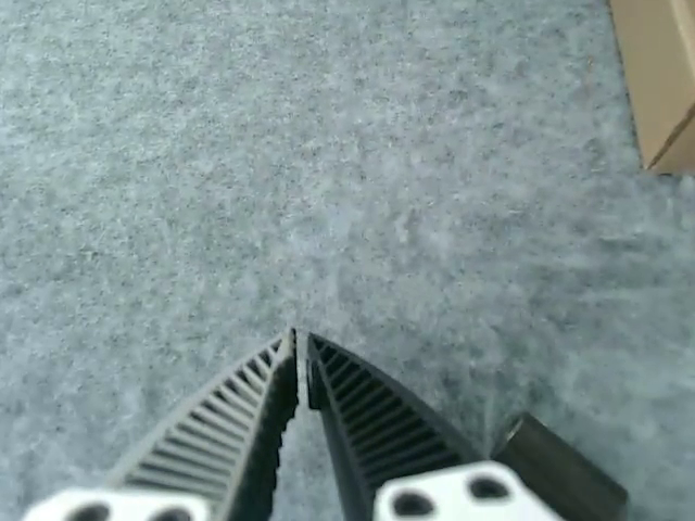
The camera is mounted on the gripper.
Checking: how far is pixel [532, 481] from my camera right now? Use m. 0.139 meters
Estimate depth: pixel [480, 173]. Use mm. 191 millimeters
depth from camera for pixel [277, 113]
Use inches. 8.3 inches
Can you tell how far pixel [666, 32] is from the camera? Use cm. 17.4 centimeters
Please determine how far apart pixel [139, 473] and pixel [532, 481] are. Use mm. 106 millimeters
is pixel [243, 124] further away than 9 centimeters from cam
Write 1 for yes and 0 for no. 1
